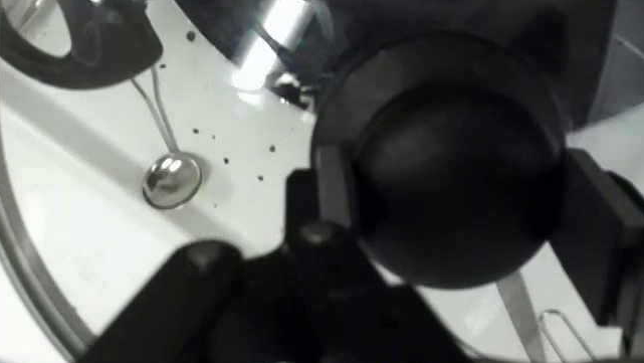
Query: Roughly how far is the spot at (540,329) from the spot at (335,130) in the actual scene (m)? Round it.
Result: 0.32m
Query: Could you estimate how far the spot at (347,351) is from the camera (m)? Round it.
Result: 0.10m
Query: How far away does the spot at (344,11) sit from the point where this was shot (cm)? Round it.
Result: 22cm
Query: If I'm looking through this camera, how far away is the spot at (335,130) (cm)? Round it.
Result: 18cm
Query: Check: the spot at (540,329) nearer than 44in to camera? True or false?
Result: True
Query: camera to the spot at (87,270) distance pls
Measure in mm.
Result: 489mm
